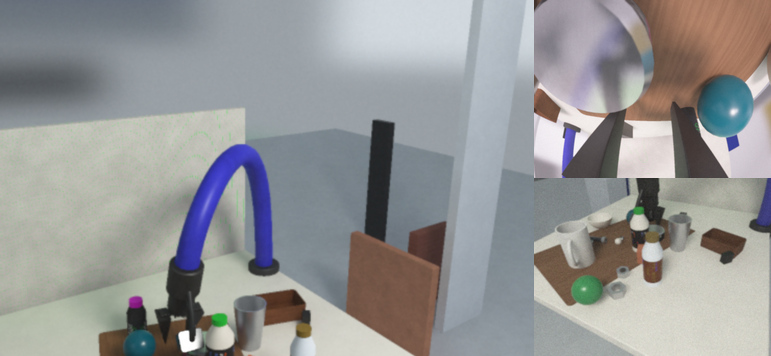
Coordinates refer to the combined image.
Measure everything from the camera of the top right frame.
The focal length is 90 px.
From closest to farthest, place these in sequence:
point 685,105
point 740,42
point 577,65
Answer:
point 577,65, point 740,42, point 685,105

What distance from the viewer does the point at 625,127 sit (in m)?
0.183

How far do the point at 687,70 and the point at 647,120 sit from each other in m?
0.137

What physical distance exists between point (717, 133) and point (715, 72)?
63 mm

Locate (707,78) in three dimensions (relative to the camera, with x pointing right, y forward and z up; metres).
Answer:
(0.062, 0.091, 0.011)

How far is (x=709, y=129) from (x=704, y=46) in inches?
2.86

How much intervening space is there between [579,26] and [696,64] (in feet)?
0.279

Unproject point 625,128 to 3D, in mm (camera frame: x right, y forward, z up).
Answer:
(-58, 180, -85)

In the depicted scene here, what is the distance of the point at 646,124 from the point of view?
211 mm

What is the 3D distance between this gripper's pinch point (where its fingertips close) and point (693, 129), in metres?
0.050

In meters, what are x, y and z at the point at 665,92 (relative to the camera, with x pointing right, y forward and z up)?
(0.016, 0.107, -0.004)

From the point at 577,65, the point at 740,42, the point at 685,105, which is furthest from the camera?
the point at 685,105

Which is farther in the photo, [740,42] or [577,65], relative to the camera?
[740,42]

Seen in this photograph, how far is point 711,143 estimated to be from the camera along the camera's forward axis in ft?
1.073

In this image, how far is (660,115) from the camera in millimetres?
165

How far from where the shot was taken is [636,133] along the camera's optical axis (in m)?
0.292

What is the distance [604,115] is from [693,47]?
0.583 feet

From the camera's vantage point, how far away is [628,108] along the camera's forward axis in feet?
0.441

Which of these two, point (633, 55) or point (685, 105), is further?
point (685, 105)

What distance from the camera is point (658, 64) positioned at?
7.4 cm

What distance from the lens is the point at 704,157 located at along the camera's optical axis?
1.48 inches

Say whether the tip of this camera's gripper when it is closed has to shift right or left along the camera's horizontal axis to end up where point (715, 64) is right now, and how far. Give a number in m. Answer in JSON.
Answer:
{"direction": "right", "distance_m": 0.067}

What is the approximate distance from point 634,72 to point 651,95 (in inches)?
3.08

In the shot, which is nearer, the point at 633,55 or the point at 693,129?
the point at 633,55

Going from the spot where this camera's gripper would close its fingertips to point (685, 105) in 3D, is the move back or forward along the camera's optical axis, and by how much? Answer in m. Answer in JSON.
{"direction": "forward", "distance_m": 0.046}

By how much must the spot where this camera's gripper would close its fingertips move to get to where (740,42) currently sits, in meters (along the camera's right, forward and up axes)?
(0.087, -0.041, 0.060)

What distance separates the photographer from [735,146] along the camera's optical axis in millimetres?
869
